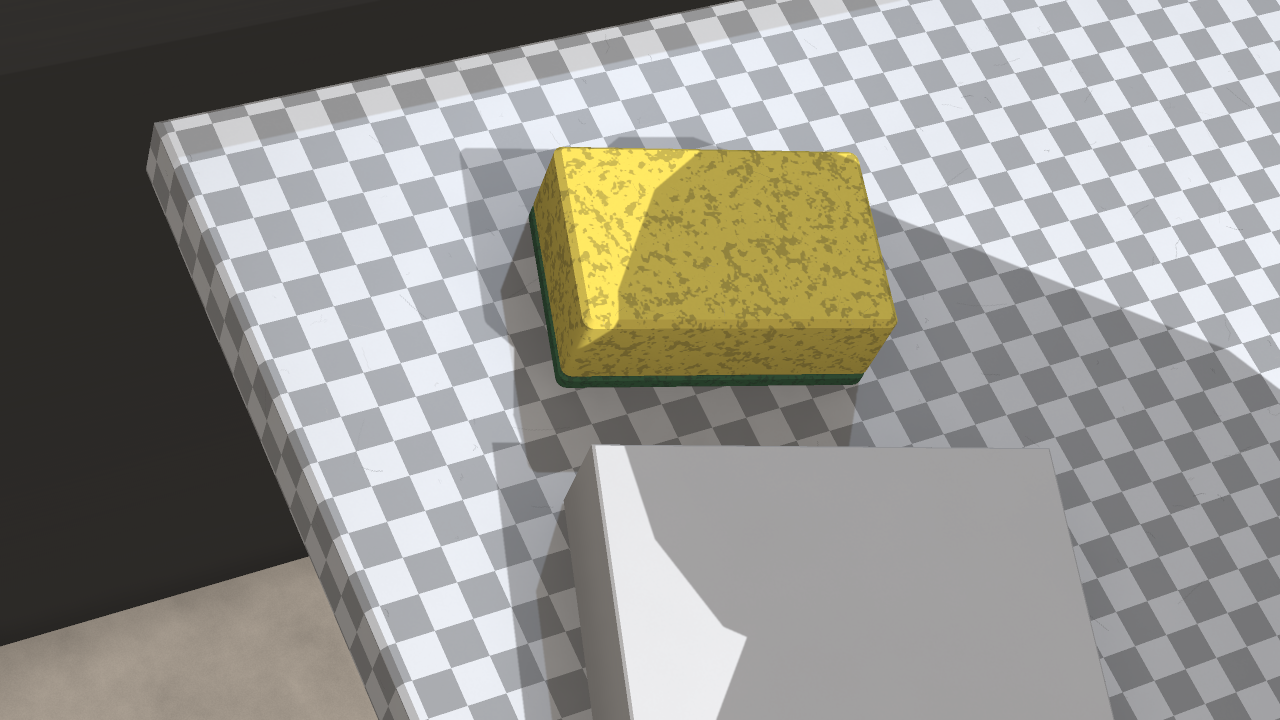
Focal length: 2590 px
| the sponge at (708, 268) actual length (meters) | 0.11 |
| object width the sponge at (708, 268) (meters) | 0.07 |
